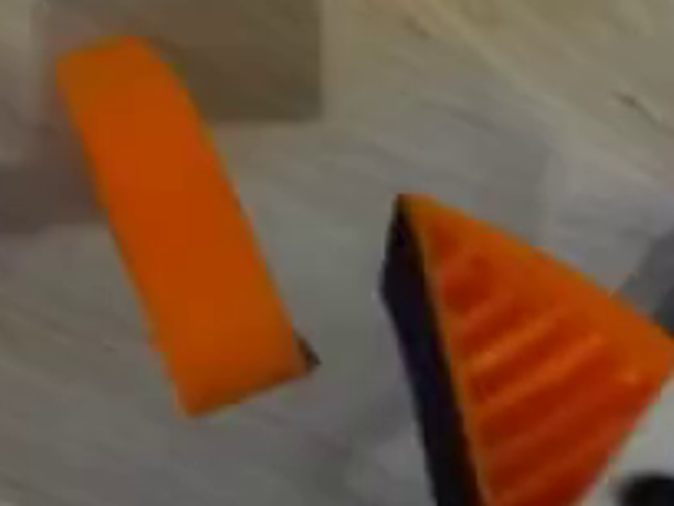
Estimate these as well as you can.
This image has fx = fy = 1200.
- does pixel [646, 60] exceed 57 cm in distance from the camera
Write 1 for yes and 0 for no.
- 0
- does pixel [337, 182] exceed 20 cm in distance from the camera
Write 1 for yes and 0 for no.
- 1
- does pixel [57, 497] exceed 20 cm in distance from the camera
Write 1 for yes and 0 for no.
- 1
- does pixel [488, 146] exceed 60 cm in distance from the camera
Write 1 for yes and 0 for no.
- 0
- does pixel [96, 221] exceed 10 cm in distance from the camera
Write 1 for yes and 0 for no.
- 1
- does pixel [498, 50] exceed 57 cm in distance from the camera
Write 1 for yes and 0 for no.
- 0
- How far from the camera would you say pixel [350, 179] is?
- 27.1 cm
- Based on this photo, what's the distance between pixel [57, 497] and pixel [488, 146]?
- 12.7 cm
